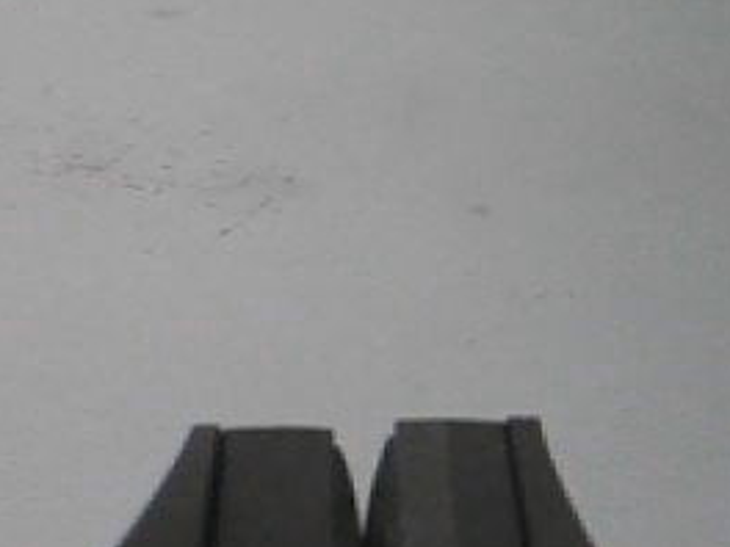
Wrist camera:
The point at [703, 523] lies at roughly 1.31 m from the camera.
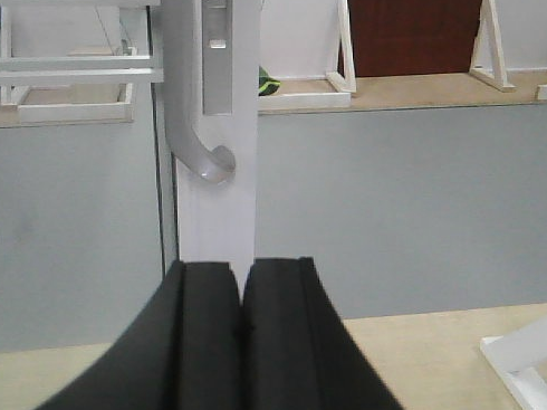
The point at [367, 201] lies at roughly 1.99 m from the camera.
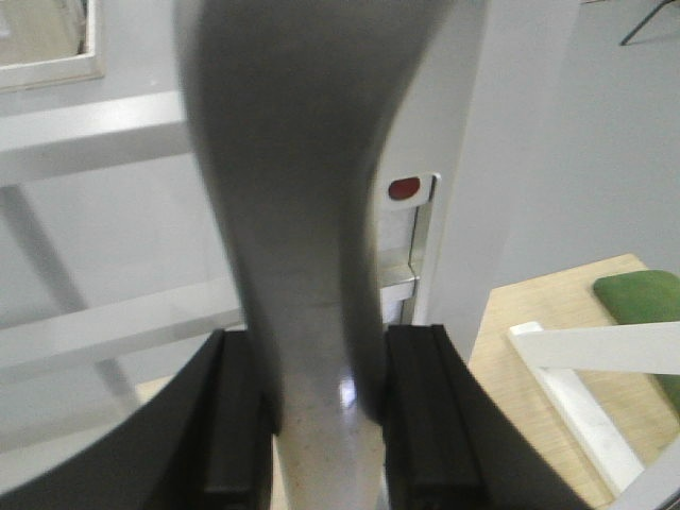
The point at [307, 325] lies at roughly 0.08 m from the camera.
